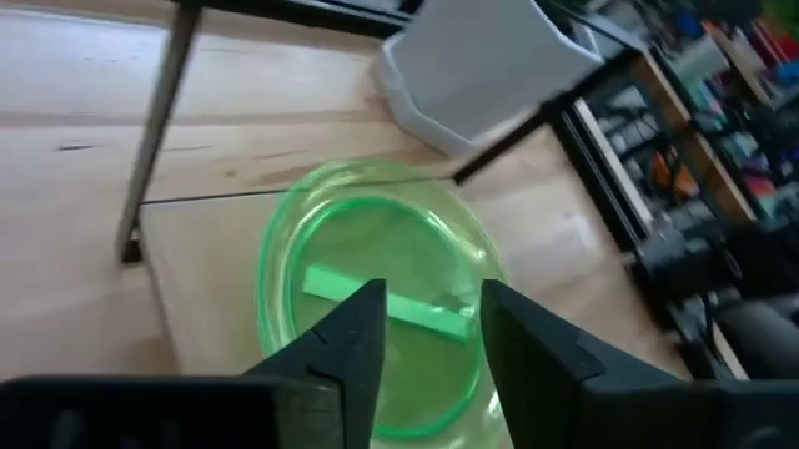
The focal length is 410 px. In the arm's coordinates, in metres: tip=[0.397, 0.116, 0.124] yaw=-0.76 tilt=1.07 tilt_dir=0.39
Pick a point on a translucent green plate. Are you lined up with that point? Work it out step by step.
Translucent green plate: pixel (372, 222)
Going straight down, the gripper lands at: (260, 386)
Error right in the image ≈ 0.027 m
Error up in the image ≈ 0.080 m
Image right, in the arm's axes = (cos(yaw), sin(yaw)) = (cos(-0.76), sin(-0.76)) = (0.725, -0.689)
Image up, in the arm's axes = (-sin(yaw), cos(yaw)) = (0.689, 0.725)
Move = error right × image right + error up × image up = 0.027 × (0.725, -0.689) + 0.080 × (0.689, 0.725) = (0.075, 0.039) m
Goal = tip + move = (0.397, 0.116) + (0.075, 0.039) = (0.472, 0.155) m
Distance to move = √(0.075² + 0.039²) = 0.085 m
Lined up (within 0.02 m)? 0.085 ≥ 0.02, so no
